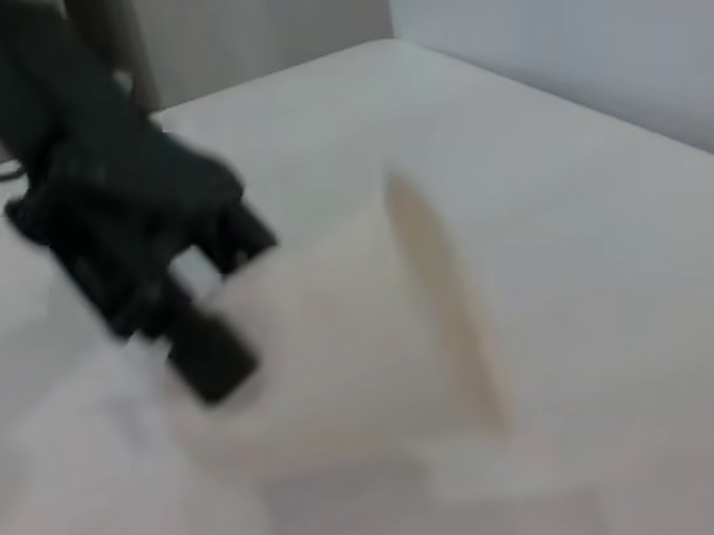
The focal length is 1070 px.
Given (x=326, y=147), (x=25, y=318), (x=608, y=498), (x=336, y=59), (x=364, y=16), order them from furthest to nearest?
(x=364, y=16) → (x=336, y=59) → (x=326, y=147) → (x=25, y=318) → (x=608, y=498)

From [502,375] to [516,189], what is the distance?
0.548 feet

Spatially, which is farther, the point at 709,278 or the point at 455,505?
the point at 709,278

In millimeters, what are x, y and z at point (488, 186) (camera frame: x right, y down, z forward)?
(73, -45, 598)

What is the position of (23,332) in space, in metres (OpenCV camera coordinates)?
(-0.169, 0.033, 0.536)

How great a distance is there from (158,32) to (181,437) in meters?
1.180

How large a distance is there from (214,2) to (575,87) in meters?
0.726

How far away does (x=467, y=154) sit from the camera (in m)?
0.638

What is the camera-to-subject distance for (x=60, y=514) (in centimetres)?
41.3

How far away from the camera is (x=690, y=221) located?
0.531m

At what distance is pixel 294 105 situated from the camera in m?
0.754

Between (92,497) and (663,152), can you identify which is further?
(663,152)

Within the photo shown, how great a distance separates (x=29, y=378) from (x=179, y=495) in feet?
0.416

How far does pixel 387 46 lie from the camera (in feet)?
2.732

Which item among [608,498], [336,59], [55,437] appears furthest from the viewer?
[336,59]

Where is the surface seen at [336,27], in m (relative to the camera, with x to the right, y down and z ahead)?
(-0.020, -0.236, 1.040)

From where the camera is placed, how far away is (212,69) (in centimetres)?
138.8

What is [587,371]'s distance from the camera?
44.2 centimetres

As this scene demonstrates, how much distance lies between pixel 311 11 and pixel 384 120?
1.355 ft

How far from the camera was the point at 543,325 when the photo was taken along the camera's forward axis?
47.5cm

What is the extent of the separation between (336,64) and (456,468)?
474mm

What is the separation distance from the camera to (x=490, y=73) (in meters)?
0.743

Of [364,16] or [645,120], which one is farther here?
[364,16]
